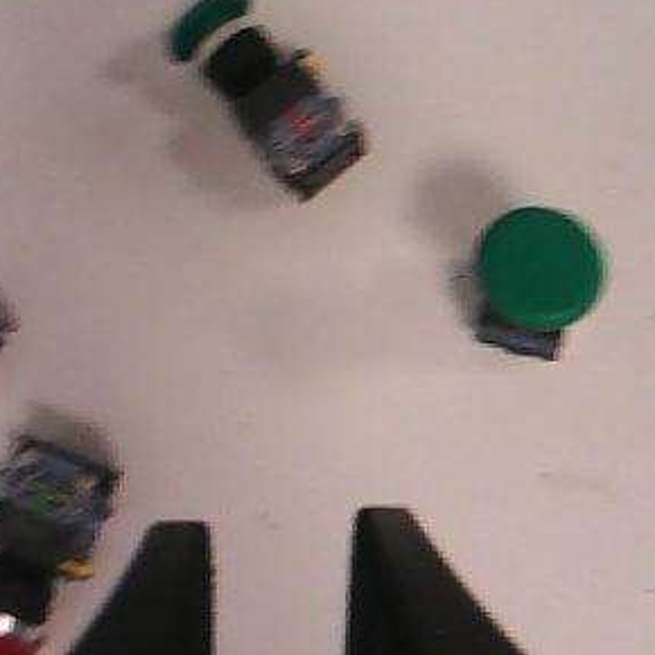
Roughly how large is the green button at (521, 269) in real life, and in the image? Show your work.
Real span ≈ 3.7 cm
Edge pixels: (477, 269), (604, 269)
Span in pixels = 604 - 477 = 127 px
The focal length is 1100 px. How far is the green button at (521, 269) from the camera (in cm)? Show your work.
Distance from the camera = focal length * real span / span in pixels = 1100 * 3.7 / 127 = 32.0 cm
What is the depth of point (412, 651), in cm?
8.6
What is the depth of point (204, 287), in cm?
42.3
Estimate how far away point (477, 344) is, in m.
0.404
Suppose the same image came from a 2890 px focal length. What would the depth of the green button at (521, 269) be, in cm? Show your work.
Distance from the camera = focal length * real span / span in pixels = 2890 * 3.7 / 127 = 84.2 cm
